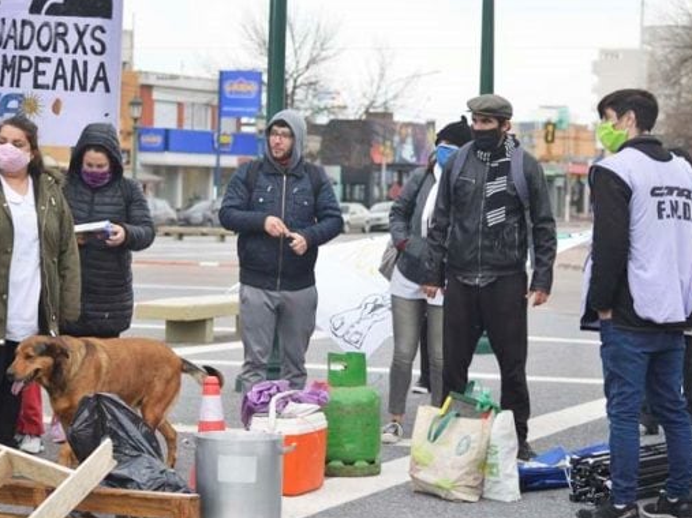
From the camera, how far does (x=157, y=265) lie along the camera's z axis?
33.7 metres

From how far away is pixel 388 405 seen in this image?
11316 millimetres

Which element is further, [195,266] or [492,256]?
[195,266]

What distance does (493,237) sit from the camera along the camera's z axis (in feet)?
30.3

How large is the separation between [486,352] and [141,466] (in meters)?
8.18

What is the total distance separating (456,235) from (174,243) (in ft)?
134

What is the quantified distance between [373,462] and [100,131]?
244 centimetres

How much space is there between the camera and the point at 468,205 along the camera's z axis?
9.29 meters

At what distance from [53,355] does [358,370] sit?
1945mm

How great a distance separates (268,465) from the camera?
297 inches

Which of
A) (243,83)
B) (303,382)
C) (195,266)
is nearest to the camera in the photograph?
(303,382)

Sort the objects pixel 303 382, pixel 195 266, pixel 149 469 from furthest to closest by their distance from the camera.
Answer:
pixel 195 266 > pixel 303 382 > pixel 149 469

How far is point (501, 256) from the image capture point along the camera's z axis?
9.21m

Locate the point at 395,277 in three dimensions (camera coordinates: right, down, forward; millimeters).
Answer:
(315, 118, 10579)

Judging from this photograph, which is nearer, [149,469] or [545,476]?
[149,469]

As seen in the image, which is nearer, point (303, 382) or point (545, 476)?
point (545, 476)

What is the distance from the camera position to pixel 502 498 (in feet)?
27.5

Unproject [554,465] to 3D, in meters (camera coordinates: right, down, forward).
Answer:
(1.11, 1.10, 8.78)

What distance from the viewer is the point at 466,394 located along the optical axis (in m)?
8.74

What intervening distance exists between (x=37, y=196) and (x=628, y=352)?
122 inches

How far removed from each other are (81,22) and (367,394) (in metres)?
2.91

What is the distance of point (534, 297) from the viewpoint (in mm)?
9284

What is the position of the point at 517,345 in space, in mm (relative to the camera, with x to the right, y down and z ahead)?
(967, 487, 9282)
